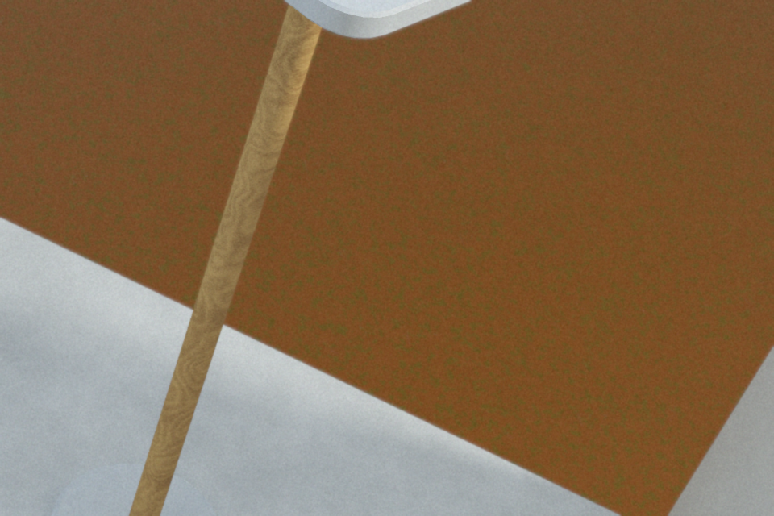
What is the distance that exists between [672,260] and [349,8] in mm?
1948

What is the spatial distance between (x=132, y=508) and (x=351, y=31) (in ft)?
0.86

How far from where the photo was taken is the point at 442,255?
7.125 feet

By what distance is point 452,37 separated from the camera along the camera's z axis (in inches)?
101.63

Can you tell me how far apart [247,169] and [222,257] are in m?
0.04

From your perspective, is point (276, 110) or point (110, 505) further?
point (110, 505)

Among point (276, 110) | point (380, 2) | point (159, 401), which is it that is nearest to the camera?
point (380, 2)

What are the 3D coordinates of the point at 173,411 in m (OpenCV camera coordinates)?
(-0.073, 0.053, 0.580)

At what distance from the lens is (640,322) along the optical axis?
2.19 m

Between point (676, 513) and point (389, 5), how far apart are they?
354mm

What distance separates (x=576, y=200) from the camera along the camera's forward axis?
2356mm

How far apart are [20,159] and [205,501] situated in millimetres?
1484

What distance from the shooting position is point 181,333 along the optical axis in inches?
28.41

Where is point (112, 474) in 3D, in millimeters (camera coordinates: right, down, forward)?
(-104, 82, 642)

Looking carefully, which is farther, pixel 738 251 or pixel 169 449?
pixel 738 251

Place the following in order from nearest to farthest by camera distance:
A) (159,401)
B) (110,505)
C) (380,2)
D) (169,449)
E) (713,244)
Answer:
(380,2)
(169,449)
(110,505)
(159,401)
(713,244)

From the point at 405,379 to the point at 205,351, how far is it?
4.665 feet

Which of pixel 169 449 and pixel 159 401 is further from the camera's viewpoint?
pixel 159 401

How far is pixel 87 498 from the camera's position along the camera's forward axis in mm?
629

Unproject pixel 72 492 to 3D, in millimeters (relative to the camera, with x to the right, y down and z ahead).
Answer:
(-117, 87, 629)

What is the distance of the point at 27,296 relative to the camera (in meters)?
0.71

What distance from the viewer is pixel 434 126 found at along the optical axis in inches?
93.92

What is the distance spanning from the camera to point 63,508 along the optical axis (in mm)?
623
